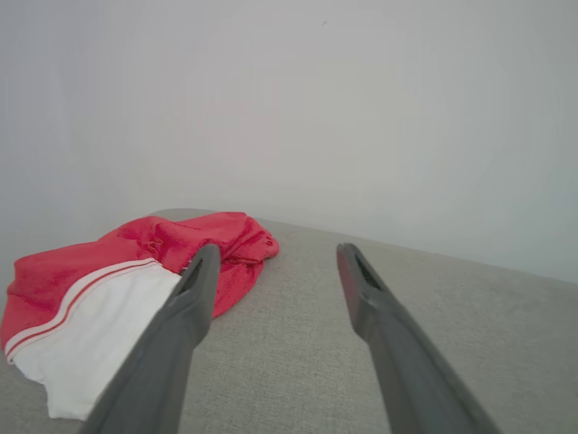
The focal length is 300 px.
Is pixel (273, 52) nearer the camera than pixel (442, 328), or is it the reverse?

pixel (442, 328)

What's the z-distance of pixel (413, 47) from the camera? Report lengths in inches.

20.6 inches

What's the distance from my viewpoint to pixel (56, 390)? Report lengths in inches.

8.6 inches

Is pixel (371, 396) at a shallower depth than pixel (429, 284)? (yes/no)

yes

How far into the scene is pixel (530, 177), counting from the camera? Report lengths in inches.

23.4 inches

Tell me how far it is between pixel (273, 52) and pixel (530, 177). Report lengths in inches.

22.4 inches

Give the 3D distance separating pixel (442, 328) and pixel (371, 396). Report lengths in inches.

4.9 inches

